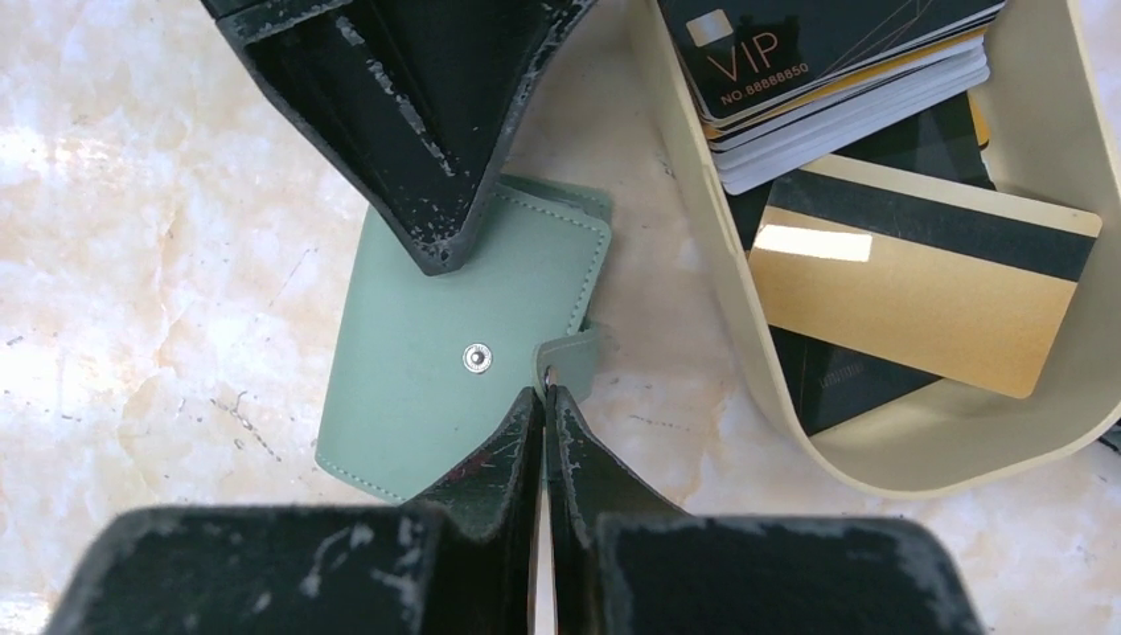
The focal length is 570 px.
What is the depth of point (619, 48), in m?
0.186
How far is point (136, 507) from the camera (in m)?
0.211
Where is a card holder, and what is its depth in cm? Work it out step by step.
Pixel: (454, 338)
Opposite edges: (343, 318), (595, 365)
Size in pixels = √((595 - 343)² + (365 - 318)²) = 256 px
Physical size ≈ 8.2 cm
Depth = focal length × physical size / size in pixels = 570 × 8.2 / 256 = 18.3 cm
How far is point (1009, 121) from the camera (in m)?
0.168
